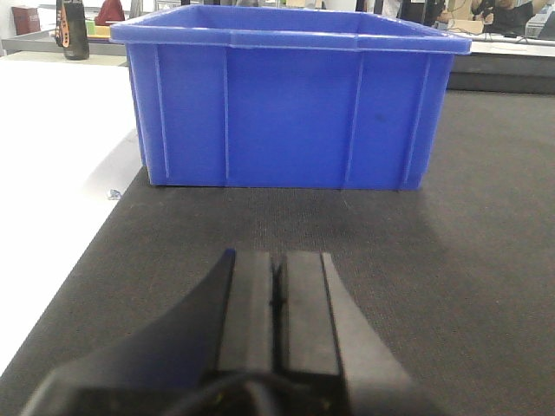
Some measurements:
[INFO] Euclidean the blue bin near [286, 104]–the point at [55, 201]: 28.4 cm
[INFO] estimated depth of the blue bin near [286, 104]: 44.5 cm
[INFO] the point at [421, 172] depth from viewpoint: 49.1 cm
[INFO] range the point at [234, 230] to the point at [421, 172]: 23.1 cm
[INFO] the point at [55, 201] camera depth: 49.3 cm
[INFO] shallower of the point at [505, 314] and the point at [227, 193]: the point at [505, 314]
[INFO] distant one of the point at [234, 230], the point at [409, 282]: the point at [234, 230]
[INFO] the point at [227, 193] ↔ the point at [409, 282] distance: 21.5 cm
